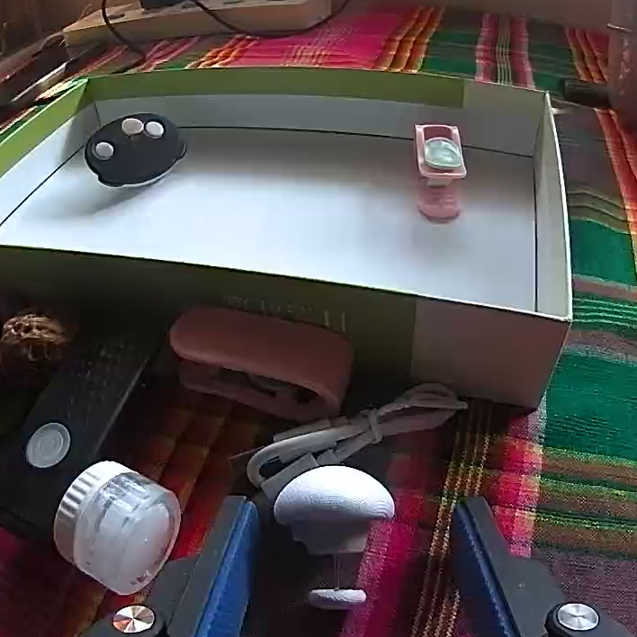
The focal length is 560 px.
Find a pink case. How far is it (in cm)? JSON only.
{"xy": [285, 368], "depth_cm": 13.5}
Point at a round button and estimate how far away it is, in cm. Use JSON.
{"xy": [49, 442], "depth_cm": 12.2}
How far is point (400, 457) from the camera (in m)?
0.143
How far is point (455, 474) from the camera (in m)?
0.139
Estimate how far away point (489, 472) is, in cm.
13.8
